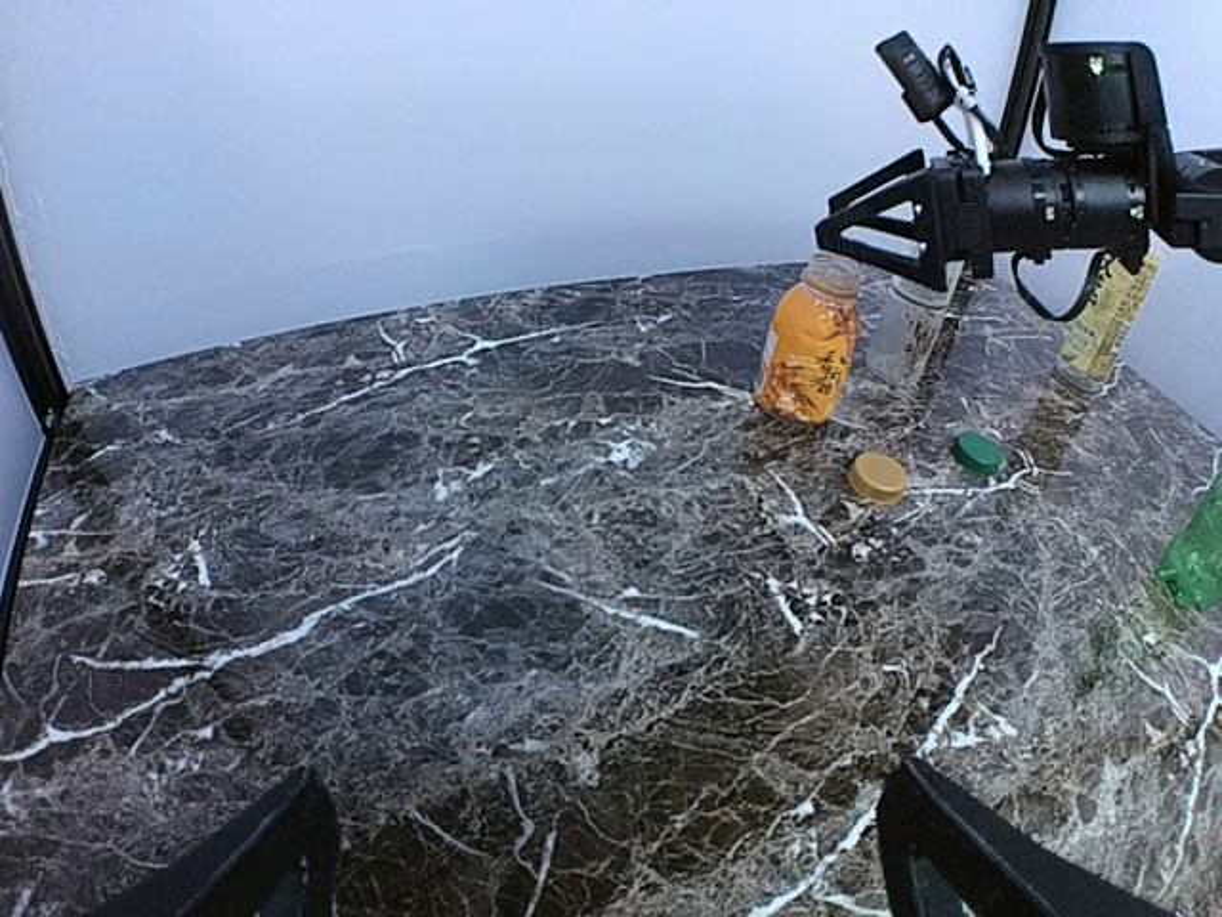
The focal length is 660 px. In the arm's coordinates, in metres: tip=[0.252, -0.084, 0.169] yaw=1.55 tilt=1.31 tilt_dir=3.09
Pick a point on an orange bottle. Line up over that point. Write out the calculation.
Orange bottle: pixel (806, 356)
Where the gripper would land: below the picture
Gap right in the picture ≈ 0.149 m
Gap up in the picture ≈ 0.328 m
Picture right, in the arm's axes = (cos(yaw), sin(yaw)) = (cos(1.55), sin(1.55)) = (0.021, 1.000)
Picture up, in the arm's axes = (-sin(yaw), cos(yaw)) = (-1.000, 0.021)
Move = gap right × picture right + gap up × picture up = 0.149 × (0.021, 1.000) + 0.328 × (-1.000, 0.021) = (-0.325, 0.156) m
New position = tip + move = (0.252, -0.084) + (-0.325, 0.156) = (-0.073, 0.072) m
Length of the move = √((-0.325)² + 0.156²) = 0.361 m
Already lined up (within 0.02 m)? 0.361 ≥ 0.02, so no
